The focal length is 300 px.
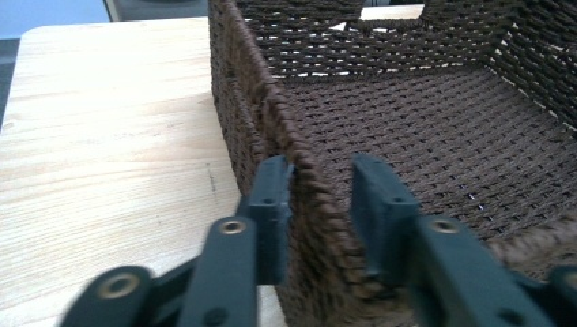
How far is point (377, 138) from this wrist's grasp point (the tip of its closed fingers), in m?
0.182

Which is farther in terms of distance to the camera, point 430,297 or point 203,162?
point 203,162

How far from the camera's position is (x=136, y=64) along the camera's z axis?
1.074ft

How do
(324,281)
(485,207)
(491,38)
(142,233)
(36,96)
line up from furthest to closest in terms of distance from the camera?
(491,38) > (36,96) > (485,207) > (142,233) > (324,281)

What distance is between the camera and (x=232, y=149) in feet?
0.781

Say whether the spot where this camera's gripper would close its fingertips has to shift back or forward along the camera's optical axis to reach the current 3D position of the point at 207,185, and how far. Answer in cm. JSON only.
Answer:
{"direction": "forward", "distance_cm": 12.3}

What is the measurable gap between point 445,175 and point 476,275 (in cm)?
22.6

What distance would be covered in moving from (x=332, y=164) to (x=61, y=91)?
268 millimetres

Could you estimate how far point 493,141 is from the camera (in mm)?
297

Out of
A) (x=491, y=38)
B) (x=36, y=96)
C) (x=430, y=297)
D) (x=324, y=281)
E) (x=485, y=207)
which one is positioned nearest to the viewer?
(x=430, y=297)

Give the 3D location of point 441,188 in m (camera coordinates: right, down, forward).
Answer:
(0.129, 0.021, 0.248)

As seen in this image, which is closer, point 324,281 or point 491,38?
point 324,281

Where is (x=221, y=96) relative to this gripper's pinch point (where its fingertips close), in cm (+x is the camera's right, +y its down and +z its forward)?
(-6.8, -6.5, 13.9)

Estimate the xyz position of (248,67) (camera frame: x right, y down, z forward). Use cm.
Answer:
(-2.3, -5.4, 16.7)

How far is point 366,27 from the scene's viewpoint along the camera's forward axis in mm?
302

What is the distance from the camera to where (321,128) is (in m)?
0.274

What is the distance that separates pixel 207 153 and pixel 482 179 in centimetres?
24.4

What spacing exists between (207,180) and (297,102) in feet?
0.384

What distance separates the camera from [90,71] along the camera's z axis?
309 mm

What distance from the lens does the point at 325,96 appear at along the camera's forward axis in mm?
306

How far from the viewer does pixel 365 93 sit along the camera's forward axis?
12.50 inches

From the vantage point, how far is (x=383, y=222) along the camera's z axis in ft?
0.251

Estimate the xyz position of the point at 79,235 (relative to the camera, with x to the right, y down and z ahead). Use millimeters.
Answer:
(-142, 48, 198)

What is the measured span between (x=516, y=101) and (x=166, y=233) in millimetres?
398

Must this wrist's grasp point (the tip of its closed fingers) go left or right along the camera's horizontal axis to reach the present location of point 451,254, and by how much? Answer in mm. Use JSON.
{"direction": "right", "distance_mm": 25}

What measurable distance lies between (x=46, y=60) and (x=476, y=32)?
0.486 meters

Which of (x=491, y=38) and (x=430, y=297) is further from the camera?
(x=491, y=38)
